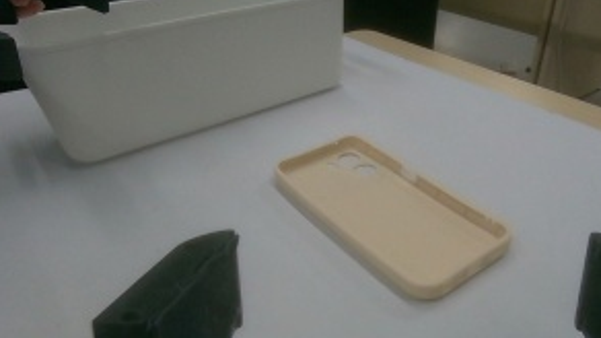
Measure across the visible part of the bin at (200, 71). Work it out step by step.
Actual span ≈ 25.5 cm
Edges: (31, 92), (340, 45)
Span in the image = √((340 - 31)² + (92 - 45)²) = 313 px
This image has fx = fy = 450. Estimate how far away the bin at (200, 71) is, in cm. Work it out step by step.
Depth = focal length × actual span / span in the image = 450 × 25.5 / 313 = 36.7 cm
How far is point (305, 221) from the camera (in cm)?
29.8
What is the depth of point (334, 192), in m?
0.324
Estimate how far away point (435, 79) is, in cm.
48.7
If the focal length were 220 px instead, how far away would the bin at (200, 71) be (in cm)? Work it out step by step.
Depth = focal length × actual span / span in the image = 220 × 25.5 / 313 = 17.9 cm
